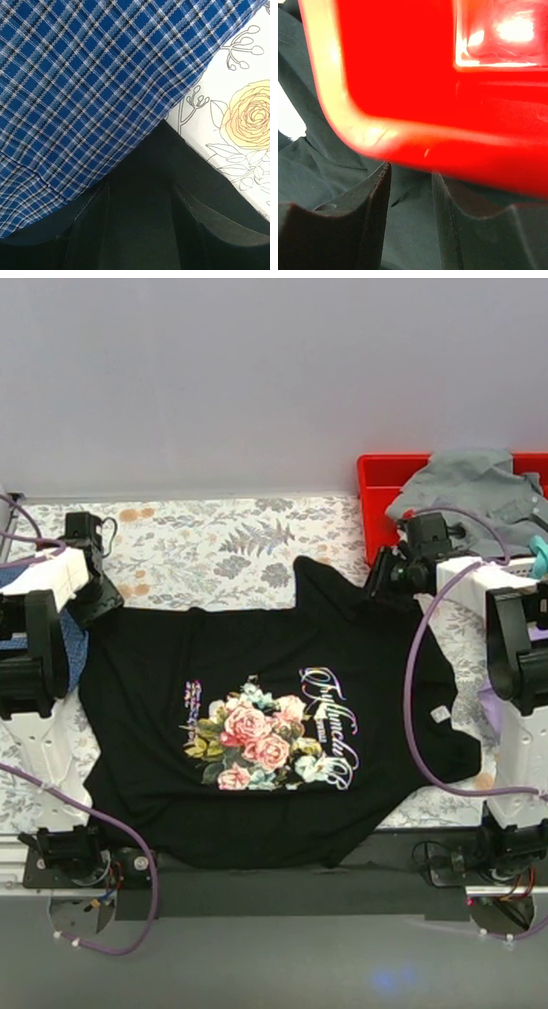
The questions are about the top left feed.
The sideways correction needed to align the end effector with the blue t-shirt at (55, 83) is 3.0 centimetres left.
